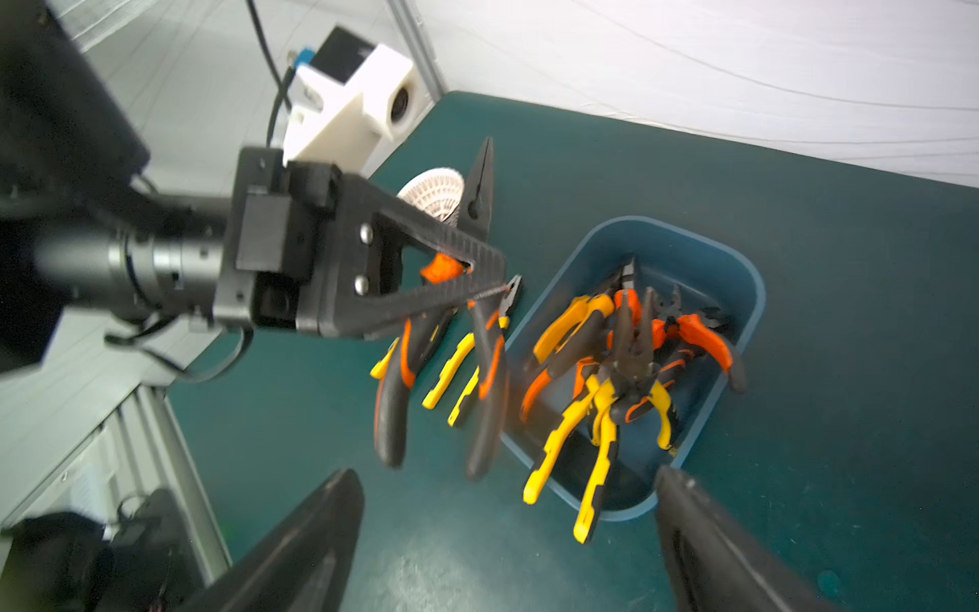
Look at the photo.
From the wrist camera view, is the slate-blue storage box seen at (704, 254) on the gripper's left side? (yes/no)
No

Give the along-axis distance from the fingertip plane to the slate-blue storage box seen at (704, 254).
Around 23.7 cm

